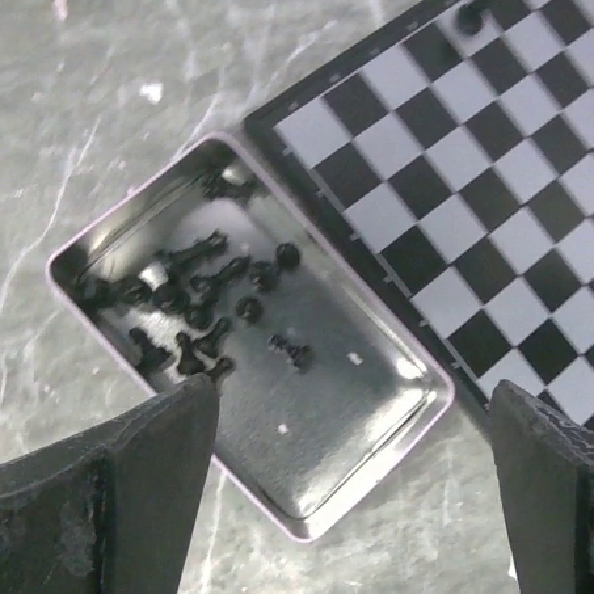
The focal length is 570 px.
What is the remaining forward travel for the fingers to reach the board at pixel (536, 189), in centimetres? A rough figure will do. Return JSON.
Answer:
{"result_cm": 21}
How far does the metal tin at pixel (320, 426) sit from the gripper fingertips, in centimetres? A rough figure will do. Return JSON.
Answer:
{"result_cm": 19}
